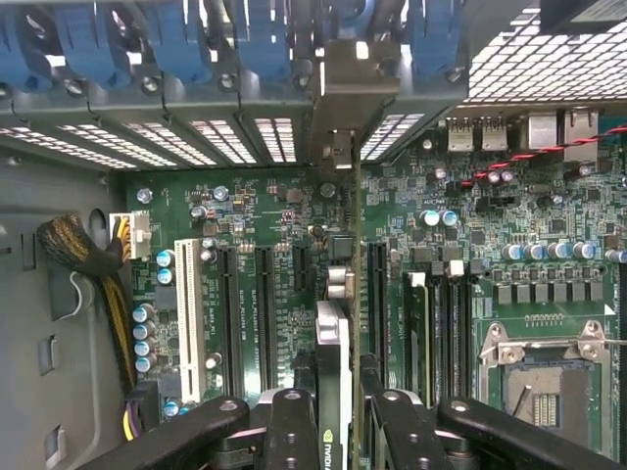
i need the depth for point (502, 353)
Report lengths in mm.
214

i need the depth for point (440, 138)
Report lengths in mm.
208

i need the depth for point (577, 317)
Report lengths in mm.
218

